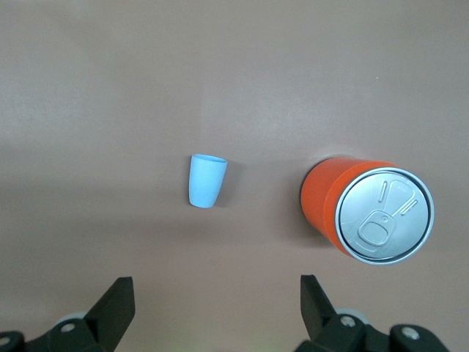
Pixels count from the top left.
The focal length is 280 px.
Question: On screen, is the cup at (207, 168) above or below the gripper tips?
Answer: above

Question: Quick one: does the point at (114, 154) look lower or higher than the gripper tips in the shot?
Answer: higher

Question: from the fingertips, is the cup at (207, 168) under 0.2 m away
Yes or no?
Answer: no

